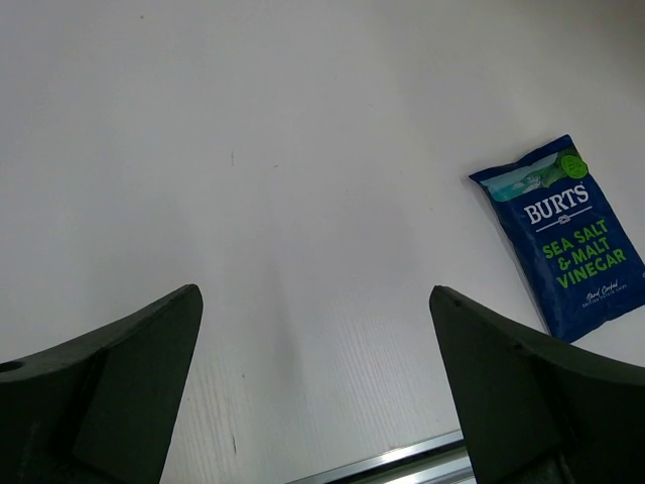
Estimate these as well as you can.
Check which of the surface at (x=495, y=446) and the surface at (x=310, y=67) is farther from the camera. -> surface at (x=310, y=67)
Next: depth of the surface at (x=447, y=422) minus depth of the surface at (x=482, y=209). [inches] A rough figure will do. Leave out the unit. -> -2
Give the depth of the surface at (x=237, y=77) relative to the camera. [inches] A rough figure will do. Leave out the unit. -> 17
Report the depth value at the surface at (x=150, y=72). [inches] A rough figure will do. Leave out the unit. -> 17
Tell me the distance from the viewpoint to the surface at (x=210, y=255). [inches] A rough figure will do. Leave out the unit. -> 15
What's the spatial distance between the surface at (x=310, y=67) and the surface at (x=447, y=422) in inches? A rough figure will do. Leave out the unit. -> 16
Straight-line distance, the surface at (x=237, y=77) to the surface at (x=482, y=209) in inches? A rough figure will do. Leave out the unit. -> 12
